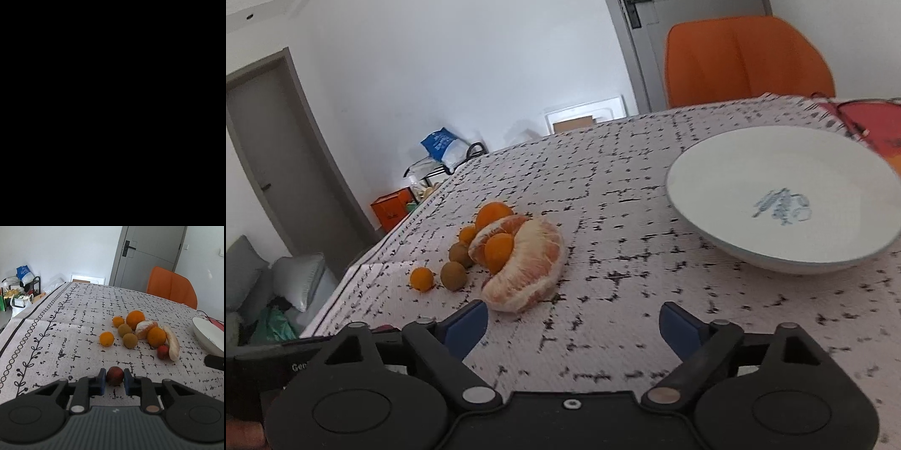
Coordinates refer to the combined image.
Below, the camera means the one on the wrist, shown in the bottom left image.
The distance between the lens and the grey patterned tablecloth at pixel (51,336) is 0.208m.
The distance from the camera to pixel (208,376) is 0.199m.
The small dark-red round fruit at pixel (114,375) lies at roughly 0.137m from the camera.
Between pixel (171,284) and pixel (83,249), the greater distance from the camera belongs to pixel (83,249).
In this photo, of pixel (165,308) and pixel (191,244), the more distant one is pixel (191,244).
